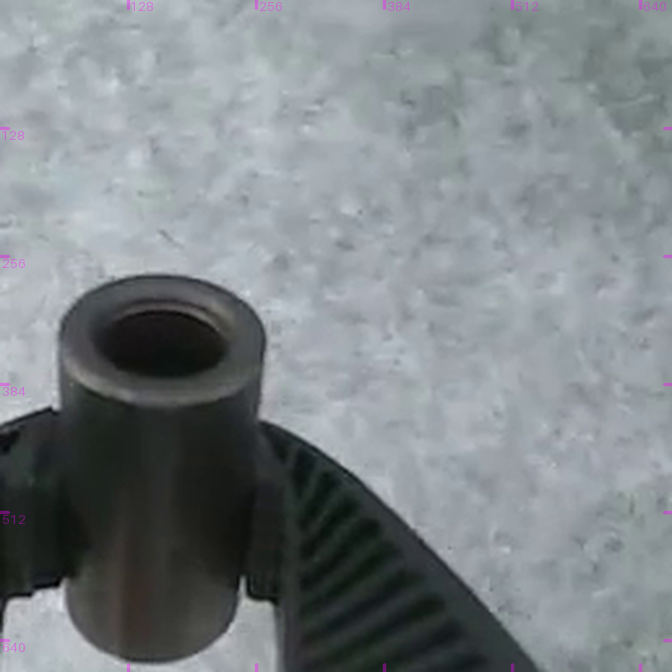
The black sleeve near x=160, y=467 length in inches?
1.7 inches.
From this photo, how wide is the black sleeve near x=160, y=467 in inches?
0.8 inches.
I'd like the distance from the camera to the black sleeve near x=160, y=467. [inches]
4.4 inches.
